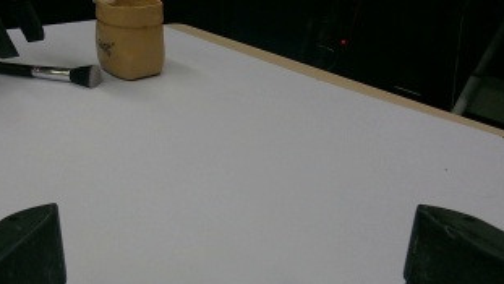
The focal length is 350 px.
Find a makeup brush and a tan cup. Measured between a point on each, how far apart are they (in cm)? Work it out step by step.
Makeup brush: pixel (83, 77), depth ≈ 37.4 cm
Tan cup: pixel (128, 18), depth ≈ 36.1 cm
Difference across the image ≈ 7.6 cm
Depth difference = 37.4 - 36.1 = 1.3 cm
Total distance = sqrt(difference across the image^2 + depth difference^2) = sqrt(7.6^2 + 1.3^2) = 7.7 cm
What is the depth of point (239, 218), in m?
0.22
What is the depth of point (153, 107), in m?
0.35
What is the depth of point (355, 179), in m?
0.27
